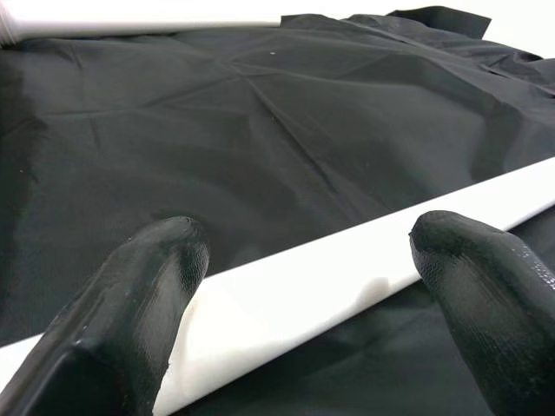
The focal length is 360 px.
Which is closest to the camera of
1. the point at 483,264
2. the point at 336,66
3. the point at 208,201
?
the point at 483,264

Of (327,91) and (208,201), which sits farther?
(327,91)

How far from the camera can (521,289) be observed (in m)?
0.06

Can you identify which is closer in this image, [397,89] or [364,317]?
[364,317]

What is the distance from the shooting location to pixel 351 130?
0.876 ft

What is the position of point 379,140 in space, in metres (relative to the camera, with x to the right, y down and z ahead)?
(0.075, -0.049, 0.256)

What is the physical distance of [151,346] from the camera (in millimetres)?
68

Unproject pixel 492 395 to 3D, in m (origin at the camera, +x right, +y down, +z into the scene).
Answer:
(0.042, 0.037, 0.069)

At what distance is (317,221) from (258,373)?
9.0 cm

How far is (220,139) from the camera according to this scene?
250mm

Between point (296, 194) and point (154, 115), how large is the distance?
0.489 ft

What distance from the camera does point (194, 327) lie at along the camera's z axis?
0.11 m

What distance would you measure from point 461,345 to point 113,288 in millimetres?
75

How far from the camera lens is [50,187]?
0.20 metres

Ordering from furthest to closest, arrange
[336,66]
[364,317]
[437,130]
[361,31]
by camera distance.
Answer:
[361,31], [336,66], [437,130], [364,317]

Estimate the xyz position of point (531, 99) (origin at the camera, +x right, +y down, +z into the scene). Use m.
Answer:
(0.233, -0.100, 0.319)

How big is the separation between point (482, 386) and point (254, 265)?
78 millimetres

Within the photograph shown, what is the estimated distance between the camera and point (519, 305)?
2.42 inches

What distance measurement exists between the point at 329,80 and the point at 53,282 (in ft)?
0.93

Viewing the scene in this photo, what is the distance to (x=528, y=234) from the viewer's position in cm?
18.0

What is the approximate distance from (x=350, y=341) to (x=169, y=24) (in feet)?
1.82

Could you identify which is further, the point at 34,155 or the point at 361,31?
the point at 361,31

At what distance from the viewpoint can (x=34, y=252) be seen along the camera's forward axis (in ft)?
0.54
